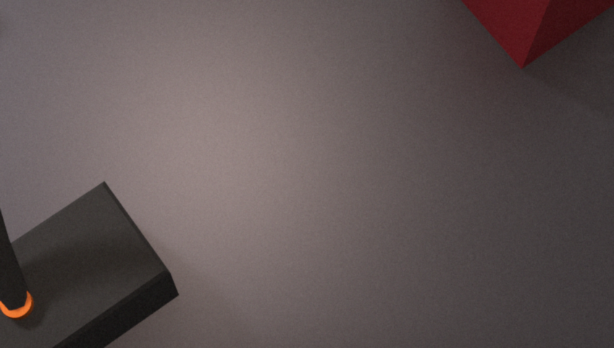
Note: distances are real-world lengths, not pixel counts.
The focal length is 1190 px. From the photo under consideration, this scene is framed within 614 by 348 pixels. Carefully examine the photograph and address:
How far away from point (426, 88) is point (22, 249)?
0.738 ft

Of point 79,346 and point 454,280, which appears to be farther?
point 454,280

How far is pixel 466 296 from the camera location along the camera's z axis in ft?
1.932

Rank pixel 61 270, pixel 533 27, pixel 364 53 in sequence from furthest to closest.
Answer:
pixel 364 53 > pixel 533 27 > pixel 61 270

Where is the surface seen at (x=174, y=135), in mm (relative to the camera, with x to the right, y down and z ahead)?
(-69, -20, 618)

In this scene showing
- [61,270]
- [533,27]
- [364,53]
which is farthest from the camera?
[364,53]

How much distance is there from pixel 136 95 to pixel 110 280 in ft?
0.400

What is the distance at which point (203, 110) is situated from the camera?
62.2 centimetres

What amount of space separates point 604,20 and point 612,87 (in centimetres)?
3.9

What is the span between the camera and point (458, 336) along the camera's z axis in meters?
0.582

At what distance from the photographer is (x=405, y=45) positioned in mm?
636

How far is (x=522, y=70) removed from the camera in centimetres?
63.1

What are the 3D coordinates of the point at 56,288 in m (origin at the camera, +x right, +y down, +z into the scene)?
(-0.114, 0.052, 0.542)

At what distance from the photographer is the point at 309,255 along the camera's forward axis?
596 millimetres

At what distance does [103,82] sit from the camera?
2.059 ft

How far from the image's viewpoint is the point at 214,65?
63.1 cm

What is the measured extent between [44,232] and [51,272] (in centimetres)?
2.0

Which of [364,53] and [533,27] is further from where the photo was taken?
[364,53]

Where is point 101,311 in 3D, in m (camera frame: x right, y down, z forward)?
(-0.093, 0.062, 0.538)

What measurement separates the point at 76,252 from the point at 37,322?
36mm

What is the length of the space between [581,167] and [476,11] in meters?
0.100

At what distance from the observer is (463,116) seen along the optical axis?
62.2 cm
